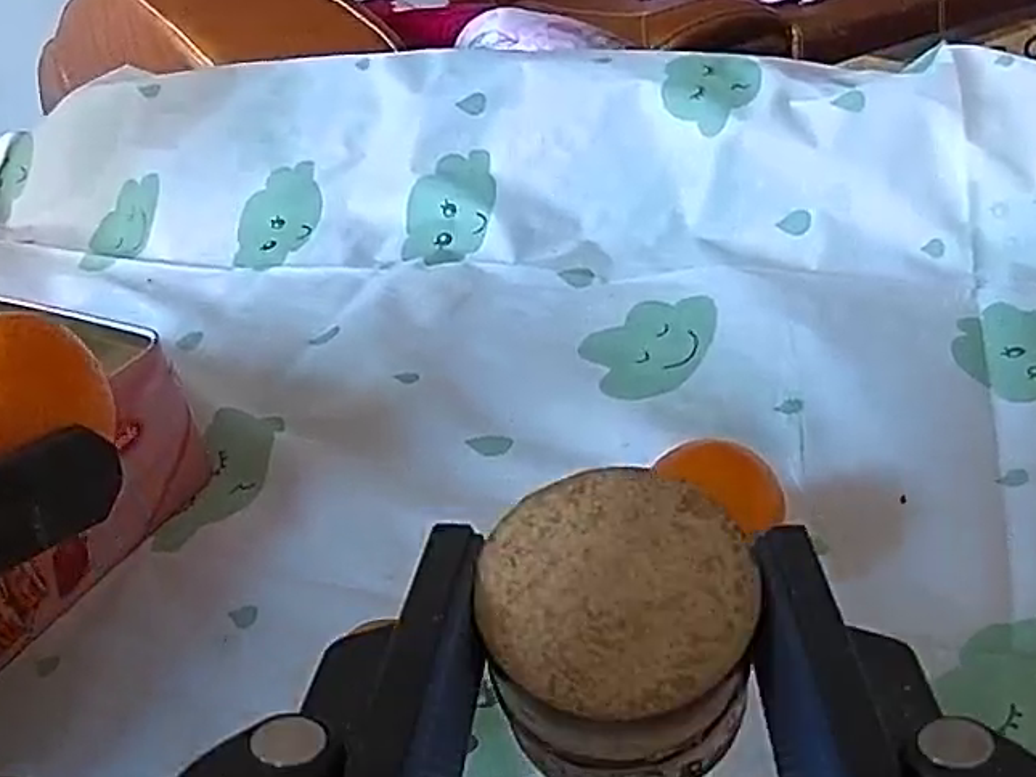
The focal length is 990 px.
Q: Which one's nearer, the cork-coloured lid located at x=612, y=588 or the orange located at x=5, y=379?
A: the cork-coloured lid
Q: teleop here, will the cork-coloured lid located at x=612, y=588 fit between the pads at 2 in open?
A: yes
